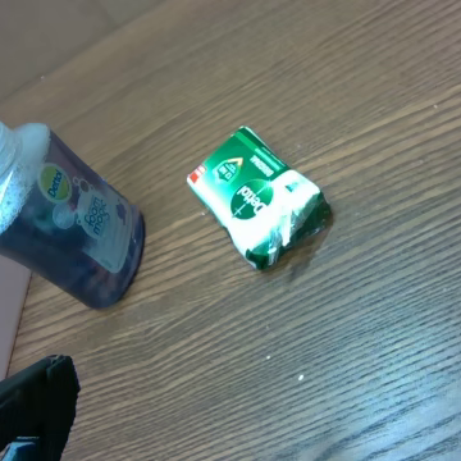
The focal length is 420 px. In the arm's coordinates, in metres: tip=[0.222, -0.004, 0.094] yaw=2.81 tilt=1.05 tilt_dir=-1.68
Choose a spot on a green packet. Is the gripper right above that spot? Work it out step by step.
Green packet: at (266, 204)
Where the gripper would land: (360, 438)
Offset right in the image ~ -0.034 m
Offset up in the image ~ 0.116 m
Image right, in the arm's axes = (cos(yaw), sin(yaw)) = (cos(2.81), sin(2.81)) = (-0.946, 0.326)
Image up, in the arm's axes = (-sin(yaw), cos(yaw)) = (-0.326, -0.946)
Move = offset right * image right + offset up * image up = -0.034 * (-0.946, 0.326) + 0.116 * (-0.326, -0.946) = (-0.006, -0.121) m
Target = tip + move = (0.222, -0.004) + (-0.006, -0.121) = (0.216, -0.125) m
Length of the move = sqrt((-0.006)**2 + (-0.121)**2) = 0.121 m
Lined up (within 0.02 m)? 0.121 >= 0.02, so no
